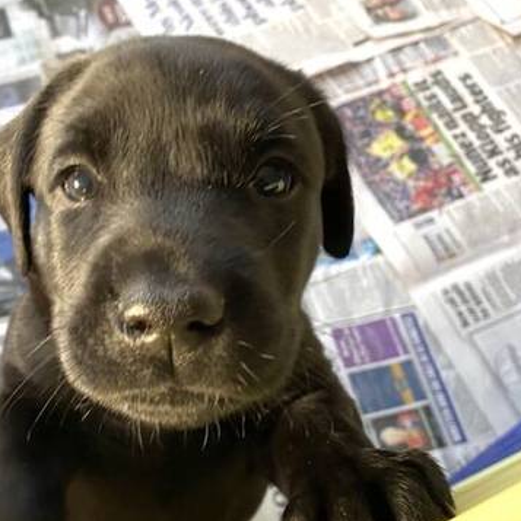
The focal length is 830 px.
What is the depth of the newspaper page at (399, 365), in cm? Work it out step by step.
Edges: (328, 263), (454, 470)
Physical size ≈ 12.0 cm
Size in pixels = √((454 − 328)² + (470 − 263)²) = 242 px
Distance from the camera = focal length × physical size / size in pixels = 830 × 12.0 / 242 = 41.2 cm
